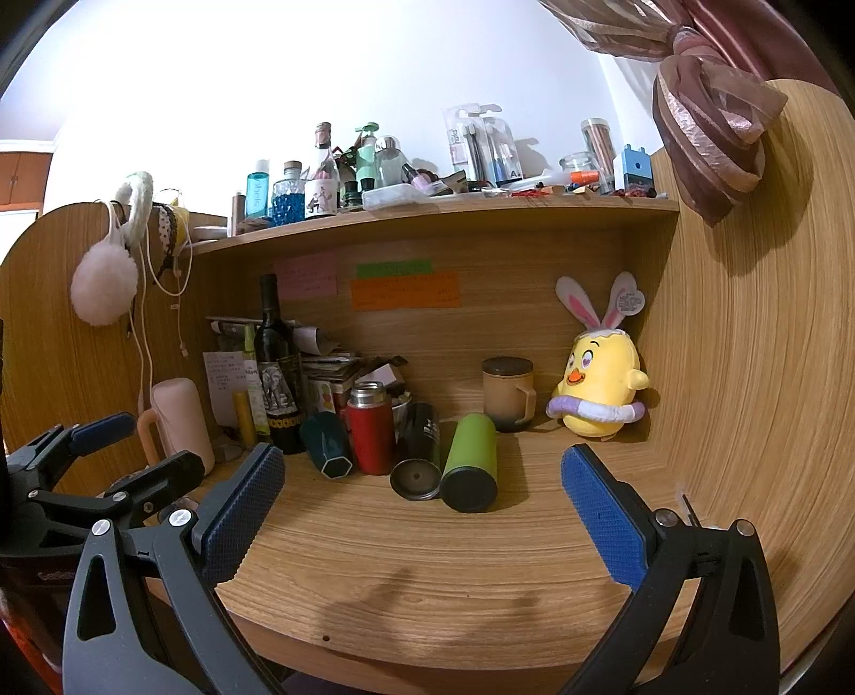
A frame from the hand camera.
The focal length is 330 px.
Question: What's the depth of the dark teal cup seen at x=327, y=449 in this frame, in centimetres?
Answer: Approximately 43.3 cm

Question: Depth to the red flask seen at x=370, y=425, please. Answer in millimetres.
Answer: Approximately 427 mm

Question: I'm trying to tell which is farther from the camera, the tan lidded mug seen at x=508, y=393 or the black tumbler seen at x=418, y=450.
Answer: The tan lidded mug

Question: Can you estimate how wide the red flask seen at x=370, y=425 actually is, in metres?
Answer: Approximately 0.061 m

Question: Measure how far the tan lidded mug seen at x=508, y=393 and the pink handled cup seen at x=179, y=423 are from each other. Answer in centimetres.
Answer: Approximately 51.8 cm

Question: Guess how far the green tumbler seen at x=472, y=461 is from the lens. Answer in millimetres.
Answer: Approximately 357 mm

